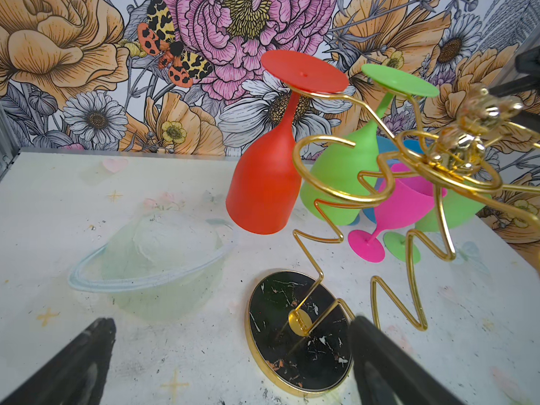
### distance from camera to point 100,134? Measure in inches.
20.3 in

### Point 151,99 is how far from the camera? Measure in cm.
50.2 cm

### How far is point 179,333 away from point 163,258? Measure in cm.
11.5 cm

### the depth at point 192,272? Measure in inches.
15.3 in

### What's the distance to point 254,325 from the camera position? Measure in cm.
34.6 cm

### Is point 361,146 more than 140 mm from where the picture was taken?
Yes

